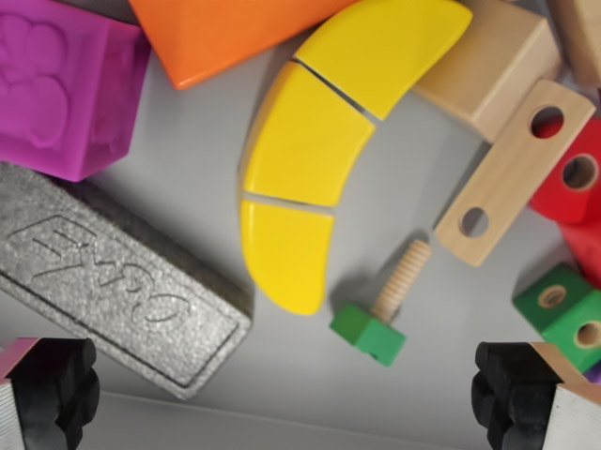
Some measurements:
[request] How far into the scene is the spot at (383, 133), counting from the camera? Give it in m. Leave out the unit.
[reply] 0.212
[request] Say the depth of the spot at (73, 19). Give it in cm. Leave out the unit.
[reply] 14.8
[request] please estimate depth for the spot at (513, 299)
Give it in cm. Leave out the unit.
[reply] 23.8
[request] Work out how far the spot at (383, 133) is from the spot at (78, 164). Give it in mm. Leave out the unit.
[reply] 124
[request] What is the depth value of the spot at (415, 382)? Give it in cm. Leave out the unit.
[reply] 25.0
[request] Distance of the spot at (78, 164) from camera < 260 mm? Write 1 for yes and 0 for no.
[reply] 1
